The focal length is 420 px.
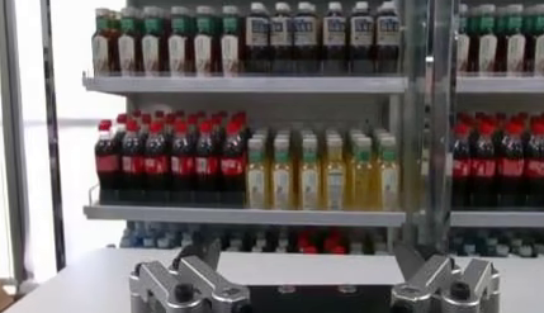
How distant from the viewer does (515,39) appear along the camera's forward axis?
3.544 ft

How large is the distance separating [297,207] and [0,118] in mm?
1514

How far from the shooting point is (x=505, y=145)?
110.8 cm

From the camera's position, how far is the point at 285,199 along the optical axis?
1161mm

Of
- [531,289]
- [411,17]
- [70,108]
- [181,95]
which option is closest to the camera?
[531,289]

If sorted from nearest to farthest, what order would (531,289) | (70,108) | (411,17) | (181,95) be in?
(531,289) → (411,17) → (181,95) → (70,108)

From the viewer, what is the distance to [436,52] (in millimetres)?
956

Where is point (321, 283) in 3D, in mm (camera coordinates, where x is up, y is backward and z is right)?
(-175, -582, 69)

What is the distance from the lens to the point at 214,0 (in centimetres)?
143.6

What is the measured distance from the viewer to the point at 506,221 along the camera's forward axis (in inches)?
43.25

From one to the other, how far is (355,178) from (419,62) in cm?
34.8

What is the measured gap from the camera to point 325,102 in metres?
1.438

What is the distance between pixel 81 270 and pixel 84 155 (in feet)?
4.453

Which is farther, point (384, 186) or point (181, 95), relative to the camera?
point (181, 95)

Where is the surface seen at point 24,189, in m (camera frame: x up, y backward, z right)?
(-0.151, -1.965, -1.146)

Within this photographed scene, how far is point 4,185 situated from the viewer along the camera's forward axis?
1.955 meters

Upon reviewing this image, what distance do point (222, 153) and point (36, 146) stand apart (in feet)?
3.979

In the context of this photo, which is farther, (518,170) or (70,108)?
(70,108)

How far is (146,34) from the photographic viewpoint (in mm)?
1156

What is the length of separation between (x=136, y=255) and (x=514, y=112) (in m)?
1.311

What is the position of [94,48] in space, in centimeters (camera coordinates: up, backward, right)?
(30.3, -117.6, -49.9)

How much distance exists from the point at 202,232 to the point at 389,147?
67.1 centimetres

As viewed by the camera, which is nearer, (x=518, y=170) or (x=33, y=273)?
(x=518, y=170)
